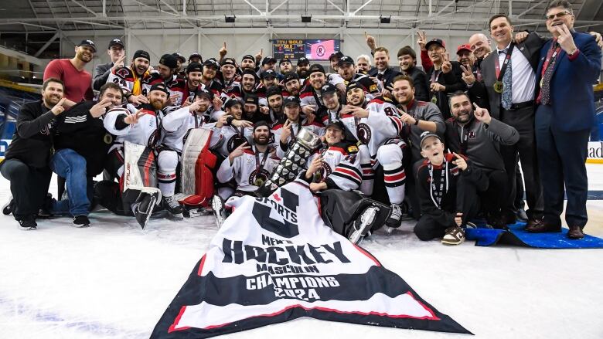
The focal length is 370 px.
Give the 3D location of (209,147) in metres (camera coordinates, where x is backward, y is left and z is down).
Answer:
(-3.72, 0.93, -0.23)

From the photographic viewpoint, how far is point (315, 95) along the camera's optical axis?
13.3 feet

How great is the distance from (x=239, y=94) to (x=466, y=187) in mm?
2931

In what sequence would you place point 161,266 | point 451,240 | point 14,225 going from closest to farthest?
point 161,266, point 451,240, point 14,225

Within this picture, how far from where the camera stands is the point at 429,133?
2.65 m

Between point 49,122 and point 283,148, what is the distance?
1.96m

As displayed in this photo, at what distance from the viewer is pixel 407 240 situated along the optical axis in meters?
2.60

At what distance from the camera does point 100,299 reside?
154 cm

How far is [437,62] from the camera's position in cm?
355

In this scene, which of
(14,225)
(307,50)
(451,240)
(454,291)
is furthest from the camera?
(307,50)

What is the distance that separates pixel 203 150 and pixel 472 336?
2.87m

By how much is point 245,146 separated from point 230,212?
2.95 ft

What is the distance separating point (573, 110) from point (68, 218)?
13.4ft

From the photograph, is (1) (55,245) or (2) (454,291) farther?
(1) (55,245)

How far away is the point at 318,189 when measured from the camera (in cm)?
289

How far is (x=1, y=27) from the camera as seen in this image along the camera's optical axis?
15.8m

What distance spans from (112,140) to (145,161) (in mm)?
415

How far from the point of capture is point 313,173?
3.06 m

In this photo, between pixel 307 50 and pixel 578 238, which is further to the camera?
pixel 307 50

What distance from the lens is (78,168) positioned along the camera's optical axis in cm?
304

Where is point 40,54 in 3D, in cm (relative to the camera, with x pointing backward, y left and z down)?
(-1691, 1196, -528)

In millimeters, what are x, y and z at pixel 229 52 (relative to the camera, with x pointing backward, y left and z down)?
(-15195, 2977, -4808)

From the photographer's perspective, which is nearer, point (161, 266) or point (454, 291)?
point (454, 291)
